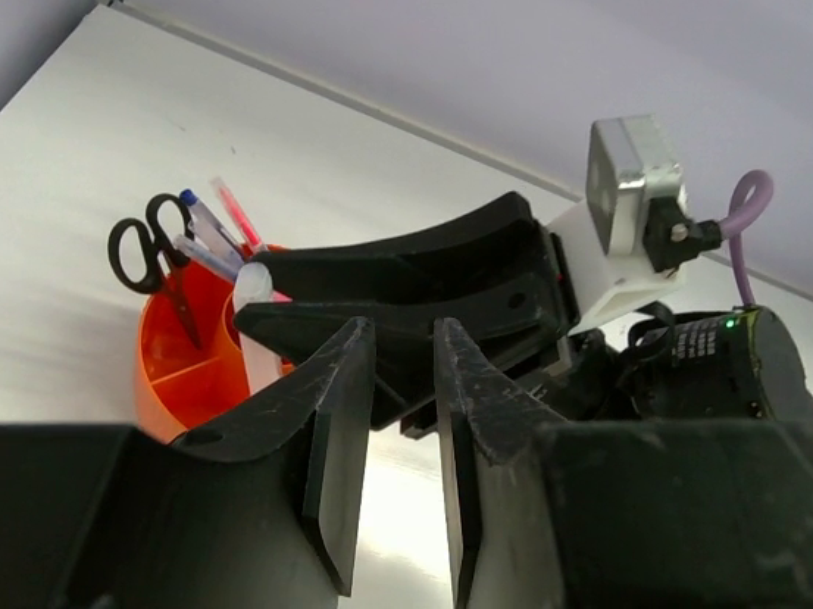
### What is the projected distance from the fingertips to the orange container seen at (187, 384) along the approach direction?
8.4 centimetres in the pointing direction.

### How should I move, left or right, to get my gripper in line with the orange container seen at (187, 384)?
Left, that's it.

